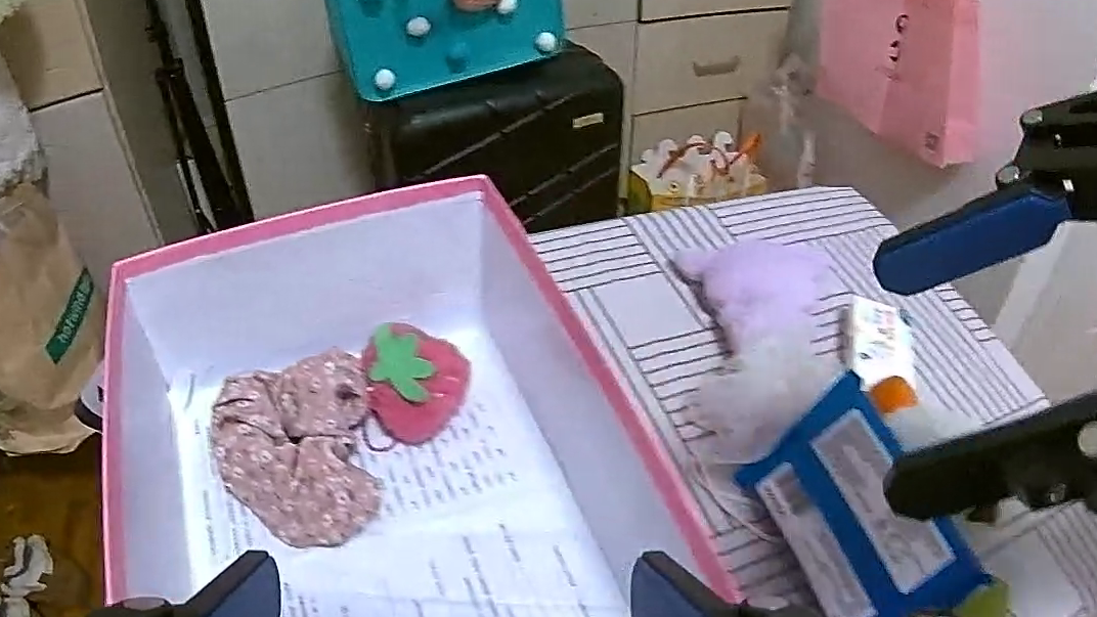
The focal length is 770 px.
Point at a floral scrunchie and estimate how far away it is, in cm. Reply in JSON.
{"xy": [297, 447], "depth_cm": 37.0}
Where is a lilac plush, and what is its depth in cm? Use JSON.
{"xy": [752, 289], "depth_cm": 43.8}
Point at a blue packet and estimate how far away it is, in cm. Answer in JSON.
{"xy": [860, 509], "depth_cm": 31.8}
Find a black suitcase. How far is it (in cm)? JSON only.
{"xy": [501, 130], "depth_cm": 97.0}
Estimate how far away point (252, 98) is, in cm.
105.0
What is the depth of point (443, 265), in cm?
42.5
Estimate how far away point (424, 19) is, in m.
0.875
